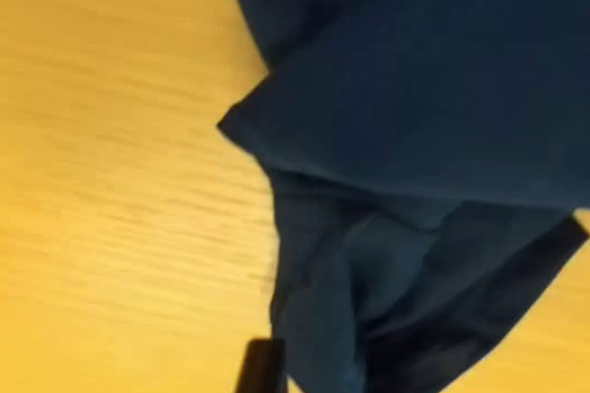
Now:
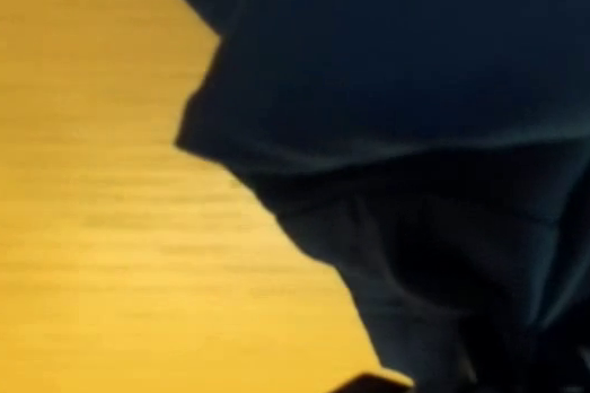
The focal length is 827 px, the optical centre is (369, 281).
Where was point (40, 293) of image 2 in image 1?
[98, 321]
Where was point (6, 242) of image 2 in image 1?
[85, 283]
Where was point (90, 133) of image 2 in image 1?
[166, 226]
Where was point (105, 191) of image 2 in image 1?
[165, 265]
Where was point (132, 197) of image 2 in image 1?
[182, 272]
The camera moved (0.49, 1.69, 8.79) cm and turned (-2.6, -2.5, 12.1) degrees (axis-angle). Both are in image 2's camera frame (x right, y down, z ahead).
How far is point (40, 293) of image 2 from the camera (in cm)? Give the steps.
In image 1: (98, 321)
Lens distortion: small
With the camera's turn undone = (98, 321) rotated by (2.6, 2.5, -12.1) degrees = (148, 335)
Disparity in x = 148 - 40 = 108 px
Pixels from centre = 148 - 369 = -221 px
Depth = (focal length * move right - pixels from centre * move ahead) / disparity = (827 * 0.49 - (-221) * 8.79) / 108 = (405.23 - (-1942.59)) / 108 = 2347.82 / 108 = 21.7 cm
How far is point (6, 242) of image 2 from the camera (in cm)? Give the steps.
In image 1: (85, 283)
Lens distortion: small
With the camera's turn undone = (85, 283) rotated by (2.6, 2.5, -12.1) degrees = (127, 301)
Disparity in x = 127 - 6 = 121 px
Pixels from centre = 127 - 369 = -242 px
Depth = (focal length * move right - pixels from centre * move ahead) / disparity = (827 * 0.49 - (-242) * 8.79) / 121 = (405.23 - (-2127.18)) / 121 = 2532.41 / 121 = 20.9 cm
